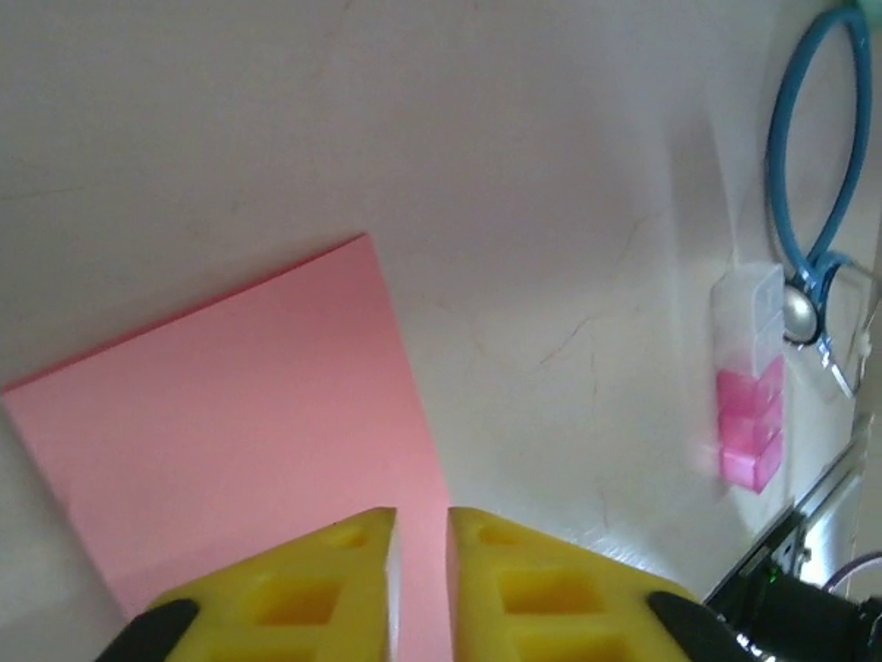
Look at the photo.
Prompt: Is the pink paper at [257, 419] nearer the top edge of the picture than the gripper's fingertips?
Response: Yes

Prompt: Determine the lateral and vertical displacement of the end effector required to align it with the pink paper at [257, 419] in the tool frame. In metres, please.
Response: 0.045 metres to the left, 0.020 metres down

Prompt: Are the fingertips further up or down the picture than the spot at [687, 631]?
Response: Up

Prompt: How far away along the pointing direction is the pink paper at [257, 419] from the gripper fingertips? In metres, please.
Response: Roughly 0.061 metres

